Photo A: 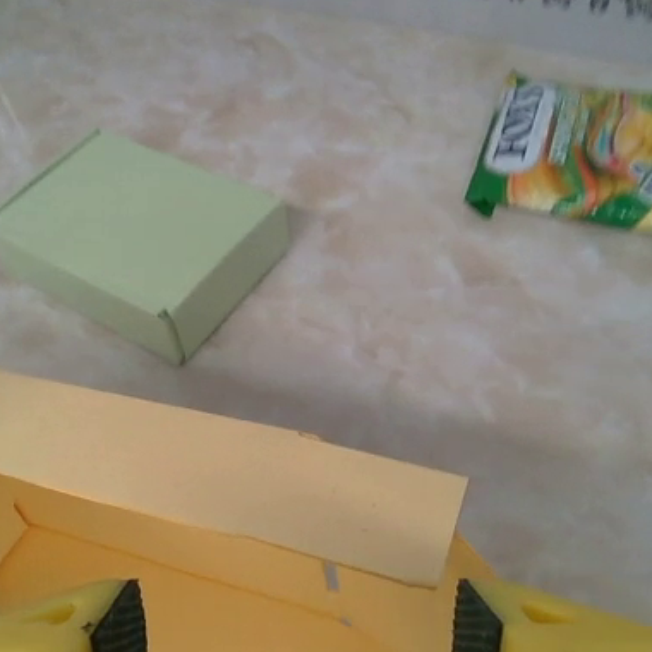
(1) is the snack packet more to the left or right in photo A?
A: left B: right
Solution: B
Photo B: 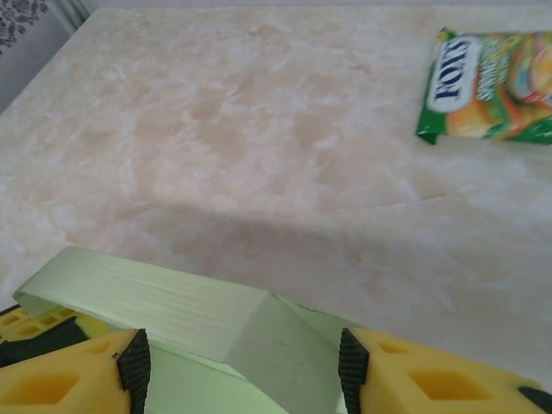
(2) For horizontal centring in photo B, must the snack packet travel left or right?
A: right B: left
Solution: B
